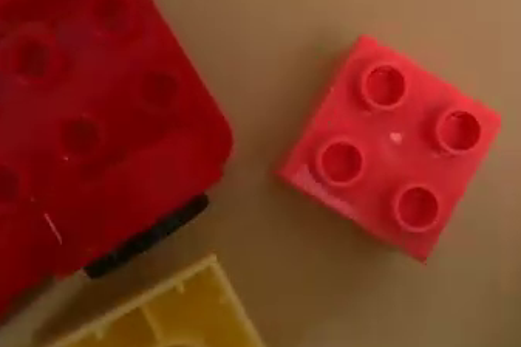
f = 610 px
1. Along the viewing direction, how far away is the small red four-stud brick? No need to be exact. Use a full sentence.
The estimated depth of the small red four-stud brick from the camera is 12 cm.
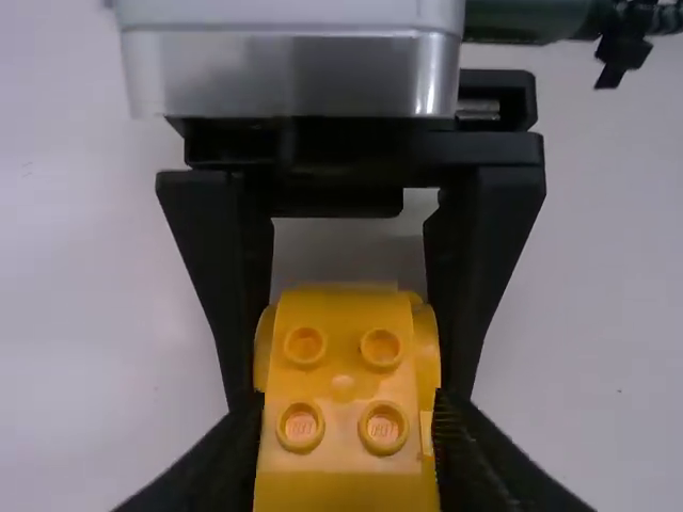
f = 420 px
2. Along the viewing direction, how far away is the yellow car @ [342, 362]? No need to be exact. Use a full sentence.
The estimated depth of the yellow car @ [342, 362] from the camera is 9 cm.
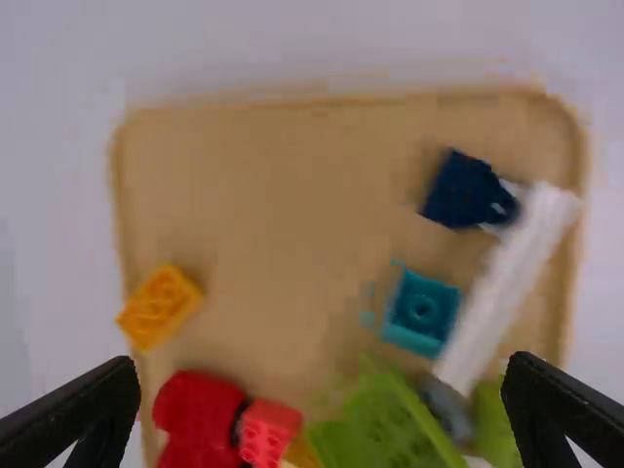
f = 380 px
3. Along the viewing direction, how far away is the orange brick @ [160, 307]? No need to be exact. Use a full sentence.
The estimated depth of the orange brick @ [160, 307] from the camera is 25 cm.
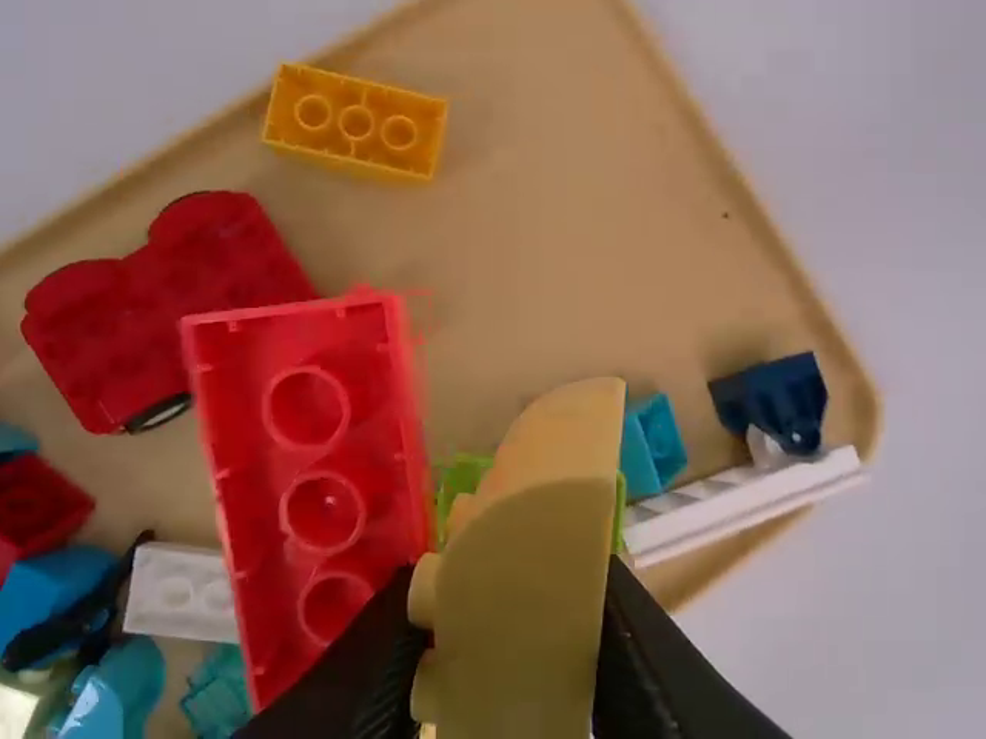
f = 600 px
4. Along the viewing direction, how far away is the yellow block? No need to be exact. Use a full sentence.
The estimated depth of the yellow block from the camera is 24 cm.
